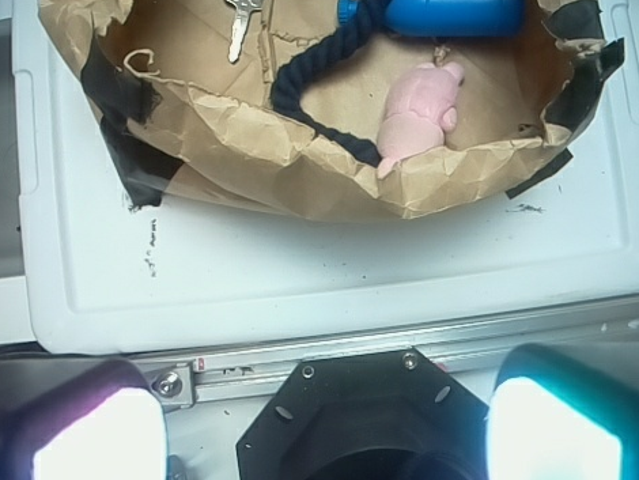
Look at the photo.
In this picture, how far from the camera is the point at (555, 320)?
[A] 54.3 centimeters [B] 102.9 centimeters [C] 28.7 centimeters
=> C
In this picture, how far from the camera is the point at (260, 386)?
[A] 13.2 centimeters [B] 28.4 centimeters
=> B
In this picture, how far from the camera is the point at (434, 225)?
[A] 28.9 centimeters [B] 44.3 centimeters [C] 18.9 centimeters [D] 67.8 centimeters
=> A
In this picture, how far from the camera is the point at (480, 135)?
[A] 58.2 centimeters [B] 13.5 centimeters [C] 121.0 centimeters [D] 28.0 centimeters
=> D
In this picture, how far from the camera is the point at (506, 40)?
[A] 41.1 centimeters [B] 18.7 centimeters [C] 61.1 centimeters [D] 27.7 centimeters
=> D
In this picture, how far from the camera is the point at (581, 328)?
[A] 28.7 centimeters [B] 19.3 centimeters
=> A
